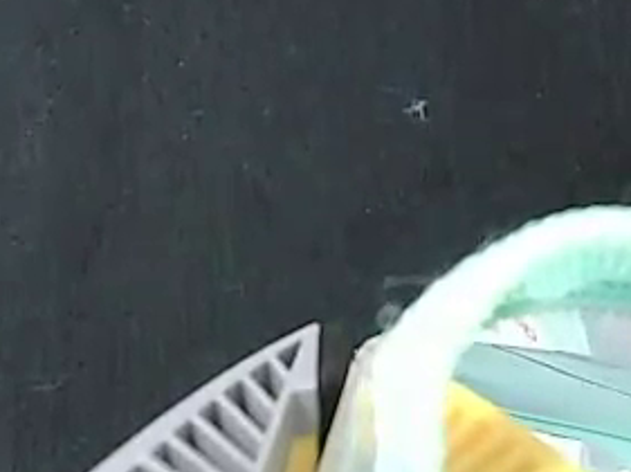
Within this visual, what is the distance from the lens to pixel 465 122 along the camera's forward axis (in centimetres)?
17.8

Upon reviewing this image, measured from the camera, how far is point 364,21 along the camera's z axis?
17.7cm

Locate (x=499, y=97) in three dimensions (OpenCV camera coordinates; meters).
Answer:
(0.032, -0.024, 0.177)

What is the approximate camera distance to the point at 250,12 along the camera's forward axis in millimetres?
178

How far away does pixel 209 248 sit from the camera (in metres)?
0.18

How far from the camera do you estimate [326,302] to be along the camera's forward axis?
0.18 m

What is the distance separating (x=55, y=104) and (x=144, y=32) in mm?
20

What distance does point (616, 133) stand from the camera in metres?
0.18

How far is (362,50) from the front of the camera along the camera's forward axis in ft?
0.58

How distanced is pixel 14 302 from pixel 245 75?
2.31 inches

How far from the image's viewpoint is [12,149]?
185 millimetres

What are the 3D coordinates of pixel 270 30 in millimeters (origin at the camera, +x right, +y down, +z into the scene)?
(-8, -36, 178)

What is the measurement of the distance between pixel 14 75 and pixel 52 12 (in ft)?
0.04

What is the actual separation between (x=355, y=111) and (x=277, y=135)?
0.01 metres

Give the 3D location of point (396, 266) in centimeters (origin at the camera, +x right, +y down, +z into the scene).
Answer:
(1.5, 0.6, 18.4)

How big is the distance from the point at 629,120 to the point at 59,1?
102mm

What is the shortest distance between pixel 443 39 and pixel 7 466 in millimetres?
111

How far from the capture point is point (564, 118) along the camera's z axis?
0.18m
